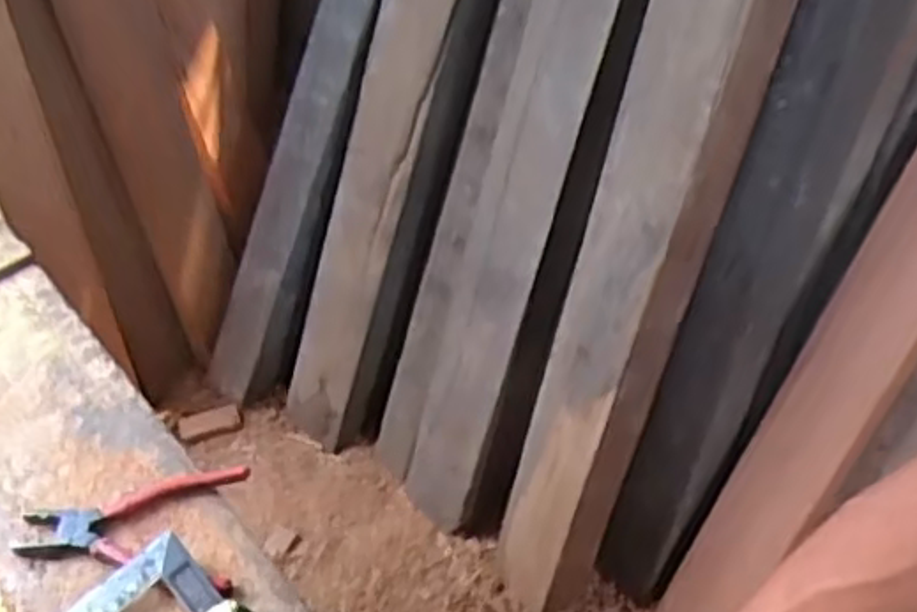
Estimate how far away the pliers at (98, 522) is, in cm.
84.6
